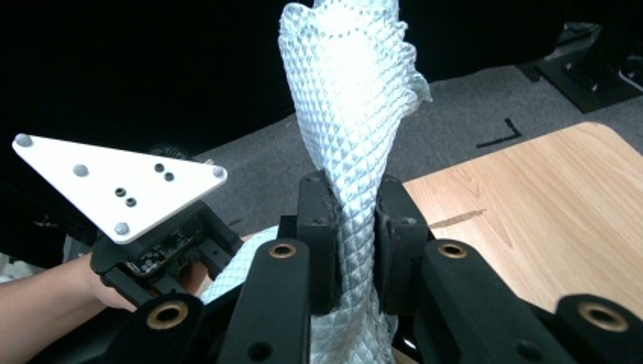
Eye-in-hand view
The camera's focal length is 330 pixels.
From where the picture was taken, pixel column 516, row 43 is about 113 cm away.
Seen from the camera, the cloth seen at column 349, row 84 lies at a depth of 9 cm.
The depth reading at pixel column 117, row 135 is 116 cm.
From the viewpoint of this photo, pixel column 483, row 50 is 113 cm away.
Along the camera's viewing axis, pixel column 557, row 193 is 39 cm out.
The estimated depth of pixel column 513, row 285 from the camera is 35 cm.
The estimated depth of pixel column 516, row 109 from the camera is 126 cm.
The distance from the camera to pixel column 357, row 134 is 9 cm.
